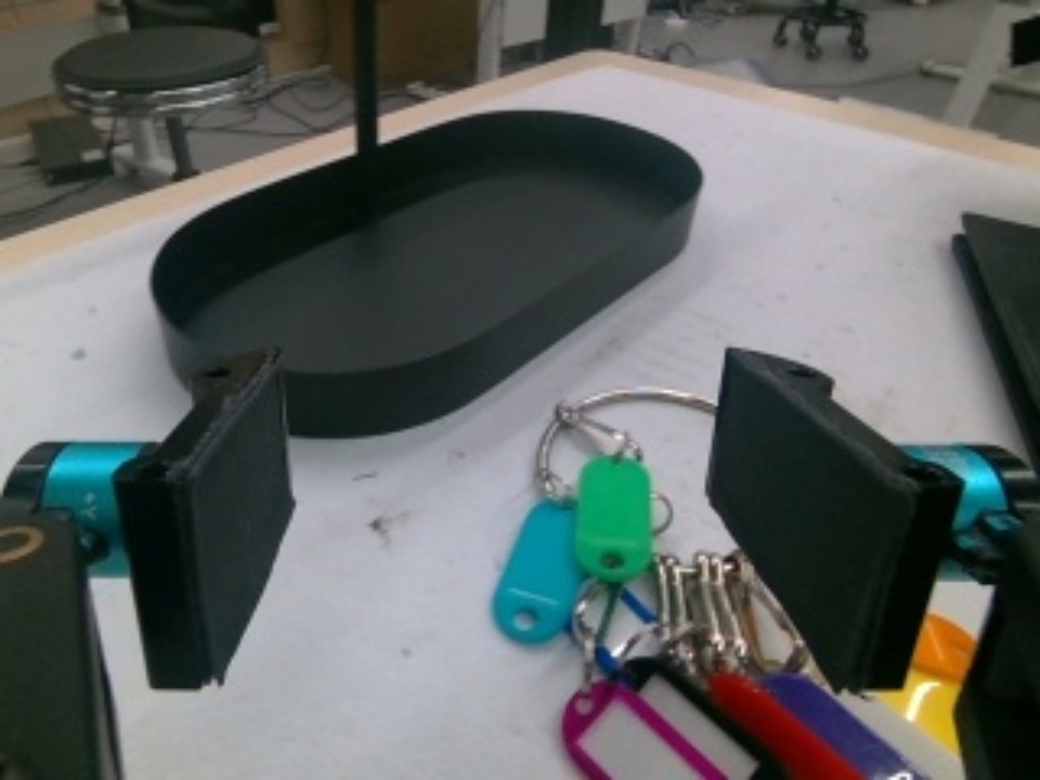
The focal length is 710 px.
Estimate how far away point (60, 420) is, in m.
0.259
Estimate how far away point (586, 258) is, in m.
0.354
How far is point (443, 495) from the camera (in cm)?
23.2
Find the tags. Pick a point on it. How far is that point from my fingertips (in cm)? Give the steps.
Where the fingertips would meet: at (499, 436), depth ≈ 11.4 cm
Tags: at (612, 537), depth ≈ 20.1 cm
Ahead = object depth - fingertip depth = 20.1 - 11.4 = 8.7 cm
Right of the fingertips ≈ 4.0 cm
Down from the fingertips ≈ 3.5 cm
Distance = √(ahead² + right² + down²) = √(8.7² + 4.0² + 3.5²) = 10.2 cm
